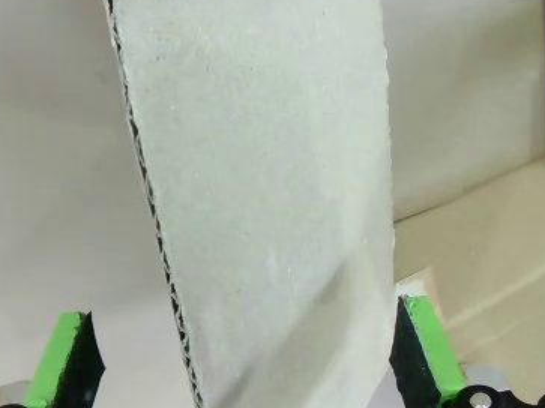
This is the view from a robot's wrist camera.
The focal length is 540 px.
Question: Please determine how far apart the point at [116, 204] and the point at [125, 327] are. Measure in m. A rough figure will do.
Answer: 0.08m.

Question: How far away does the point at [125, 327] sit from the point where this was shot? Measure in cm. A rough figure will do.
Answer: 30cm.

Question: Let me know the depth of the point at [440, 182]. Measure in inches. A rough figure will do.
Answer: 14in.

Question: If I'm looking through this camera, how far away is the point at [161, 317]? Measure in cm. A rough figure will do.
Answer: 31cm.

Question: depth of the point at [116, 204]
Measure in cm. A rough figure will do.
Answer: 27cm.

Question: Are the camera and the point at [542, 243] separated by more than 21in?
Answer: No.

